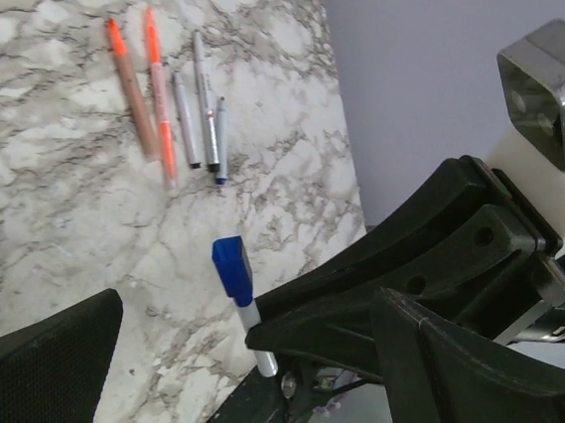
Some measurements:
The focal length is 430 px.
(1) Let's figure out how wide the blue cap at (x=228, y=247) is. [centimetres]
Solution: 1.3 cm
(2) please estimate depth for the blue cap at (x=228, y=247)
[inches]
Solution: 6.7 in
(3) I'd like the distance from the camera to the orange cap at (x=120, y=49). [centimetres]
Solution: 31.6 cm
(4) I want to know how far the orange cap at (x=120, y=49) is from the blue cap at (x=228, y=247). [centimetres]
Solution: 22.6 cm
